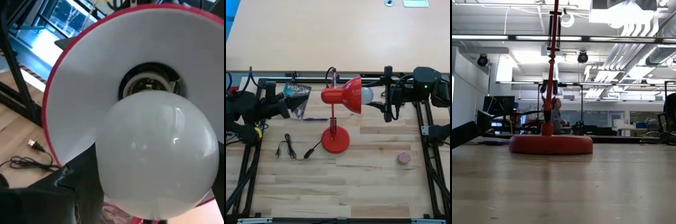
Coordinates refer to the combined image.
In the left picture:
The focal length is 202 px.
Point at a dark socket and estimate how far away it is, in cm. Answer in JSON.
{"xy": [147, 82], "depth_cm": 14.6}
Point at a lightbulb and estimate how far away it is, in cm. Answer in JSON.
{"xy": [155, 153], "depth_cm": 7.6}
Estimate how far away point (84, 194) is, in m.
0.067
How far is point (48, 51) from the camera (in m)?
2.969
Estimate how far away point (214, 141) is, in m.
0.083
